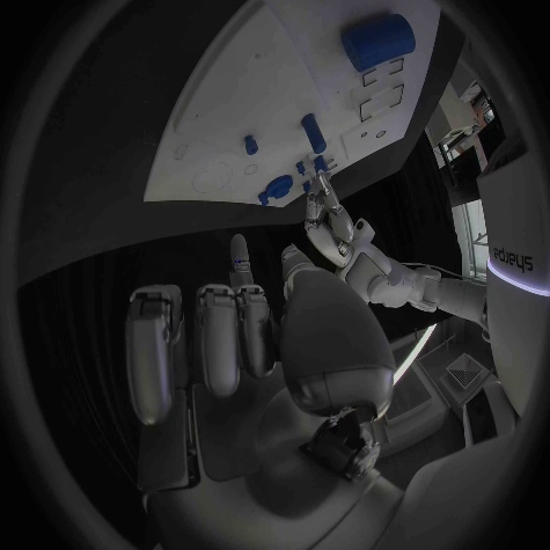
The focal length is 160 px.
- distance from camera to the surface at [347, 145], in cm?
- Approximately 23.6 cm.
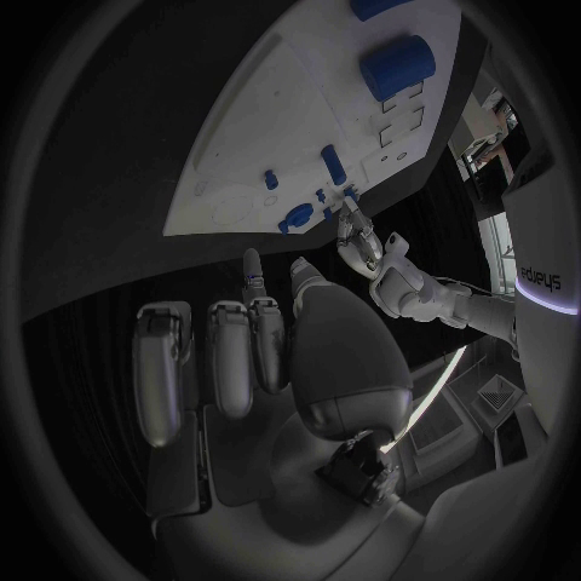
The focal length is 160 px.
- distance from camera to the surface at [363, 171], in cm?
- Approximately 25.4 cm.
